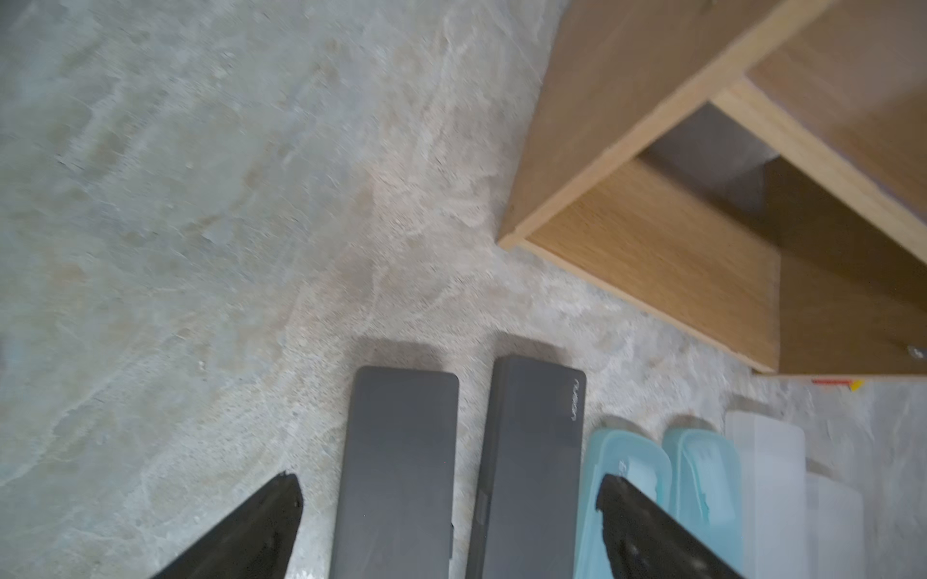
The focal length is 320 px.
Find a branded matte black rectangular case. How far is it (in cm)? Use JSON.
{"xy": [523, 535], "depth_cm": 21.3}
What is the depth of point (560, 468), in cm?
22.8
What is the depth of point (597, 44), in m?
0.220
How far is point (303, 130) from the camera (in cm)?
23.5
